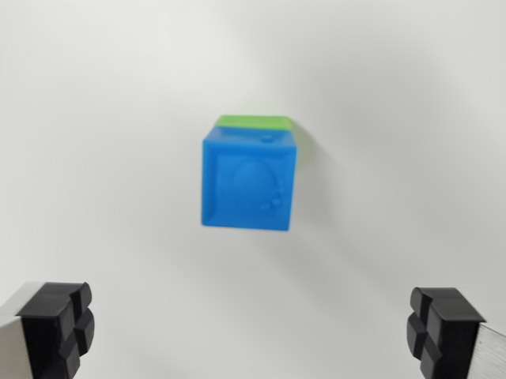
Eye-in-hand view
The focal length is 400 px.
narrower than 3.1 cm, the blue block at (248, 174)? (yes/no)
No
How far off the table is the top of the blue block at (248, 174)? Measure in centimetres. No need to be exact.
It reaches 11 cm.
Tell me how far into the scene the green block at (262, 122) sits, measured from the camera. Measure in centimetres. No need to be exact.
The green block at (262, 122) sits about 29 cm away.
